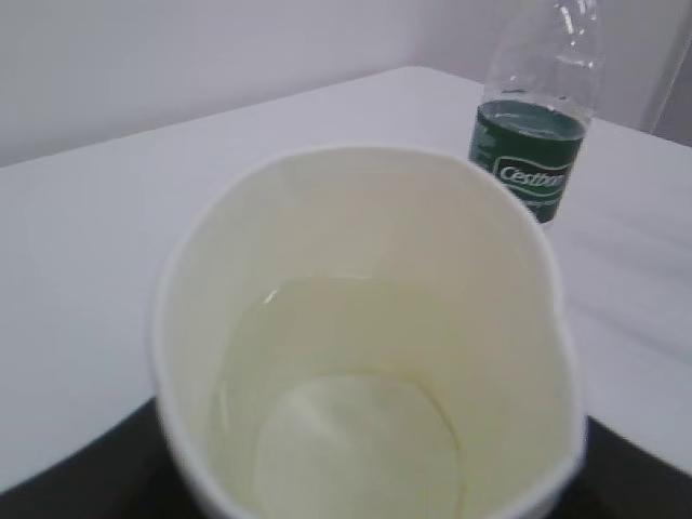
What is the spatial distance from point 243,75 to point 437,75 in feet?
0.895

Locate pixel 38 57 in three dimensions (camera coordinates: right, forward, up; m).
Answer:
(-0.213, 0.372, 0.127)

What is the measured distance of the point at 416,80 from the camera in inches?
25.43

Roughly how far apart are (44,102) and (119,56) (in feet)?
0.212

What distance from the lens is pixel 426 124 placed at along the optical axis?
1.721 ft

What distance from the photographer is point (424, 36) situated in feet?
2.234

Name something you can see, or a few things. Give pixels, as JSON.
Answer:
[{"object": "cup", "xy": [368, 336]}]

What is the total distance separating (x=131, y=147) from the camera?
0.422 metres

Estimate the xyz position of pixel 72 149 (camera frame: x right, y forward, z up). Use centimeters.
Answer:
(-20.9, 41.1, 7.0)

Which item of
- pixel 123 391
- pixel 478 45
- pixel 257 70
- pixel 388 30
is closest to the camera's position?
pixel 123 391

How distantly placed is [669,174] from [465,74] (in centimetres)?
39.0

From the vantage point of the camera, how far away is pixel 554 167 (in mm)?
291

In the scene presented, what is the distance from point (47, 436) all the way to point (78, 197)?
190mm

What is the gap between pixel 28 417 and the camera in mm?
214

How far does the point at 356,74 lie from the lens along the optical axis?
0.623 m

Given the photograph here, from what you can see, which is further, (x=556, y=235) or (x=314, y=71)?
(x=314, y=71)

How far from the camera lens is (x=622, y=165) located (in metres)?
0.482

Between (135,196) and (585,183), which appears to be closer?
(135,196)
